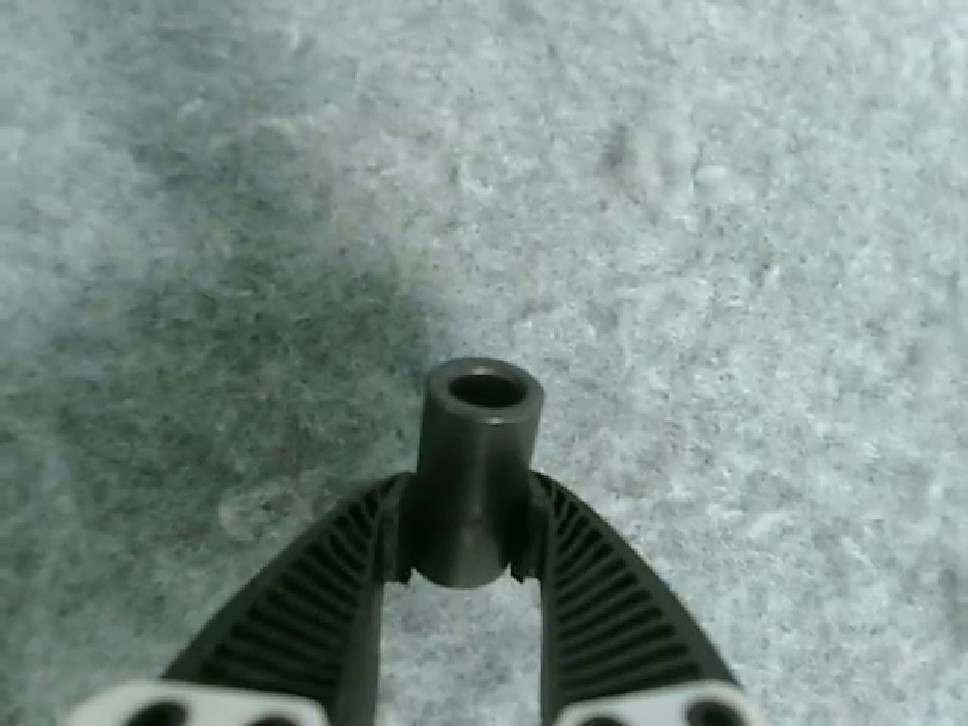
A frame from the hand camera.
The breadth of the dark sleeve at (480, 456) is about 0.7 in.
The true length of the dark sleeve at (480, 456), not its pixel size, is 1.6 in.
